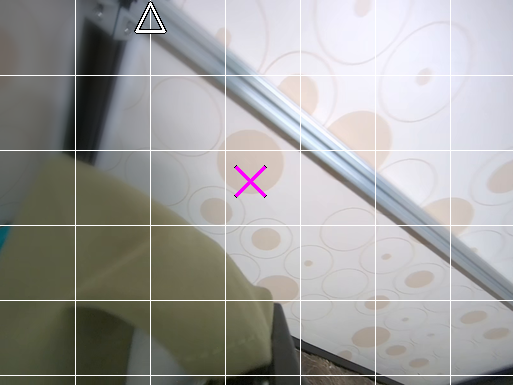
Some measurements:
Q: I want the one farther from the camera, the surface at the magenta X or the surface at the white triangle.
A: The surface at the magenta X.
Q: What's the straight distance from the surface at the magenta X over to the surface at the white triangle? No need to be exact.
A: About 22 centimetres.
